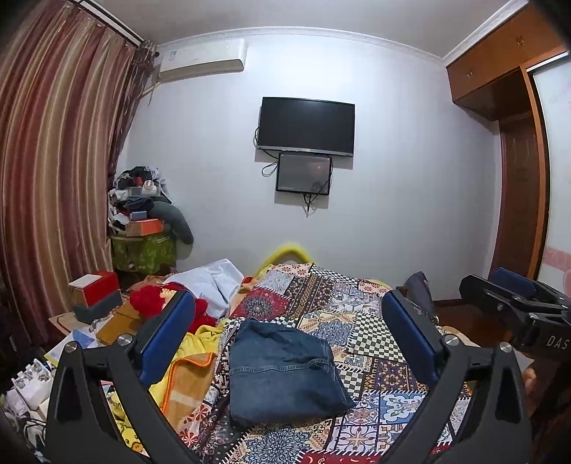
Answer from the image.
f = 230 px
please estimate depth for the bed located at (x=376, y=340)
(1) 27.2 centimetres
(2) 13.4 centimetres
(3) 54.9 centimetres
(3) 54.9 centimetres
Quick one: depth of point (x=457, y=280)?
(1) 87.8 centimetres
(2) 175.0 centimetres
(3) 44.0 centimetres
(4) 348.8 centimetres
(2) 175.0 centimetres
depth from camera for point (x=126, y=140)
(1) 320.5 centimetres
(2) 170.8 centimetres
(2) 170.8 centimetres
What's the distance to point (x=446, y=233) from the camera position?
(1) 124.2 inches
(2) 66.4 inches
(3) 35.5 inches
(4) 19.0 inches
(2) 66.4 inches
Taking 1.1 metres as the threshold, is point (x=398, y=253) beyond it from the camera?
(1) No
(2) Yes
(2) Yes
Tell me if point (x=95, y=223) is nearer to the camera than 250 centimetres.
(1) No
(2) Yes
(2) Yes
